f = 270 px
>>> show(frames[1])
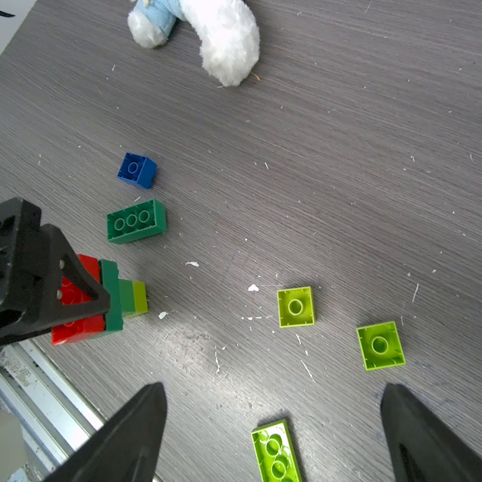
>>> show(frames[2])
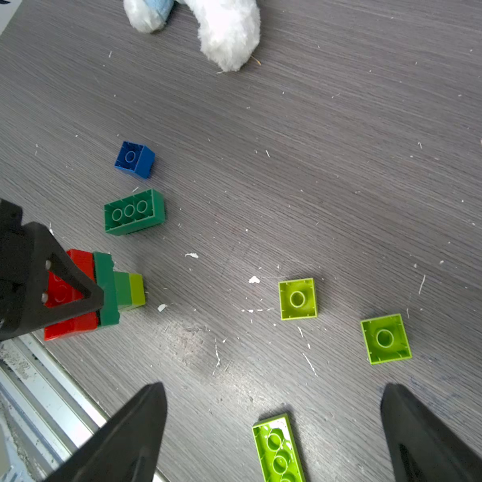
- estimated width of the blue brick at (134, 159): 4.1 cm
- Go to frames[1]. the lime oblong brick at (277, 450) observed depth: 23.7 cm
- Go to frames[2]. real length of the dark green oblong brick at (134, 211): 7.1 cm
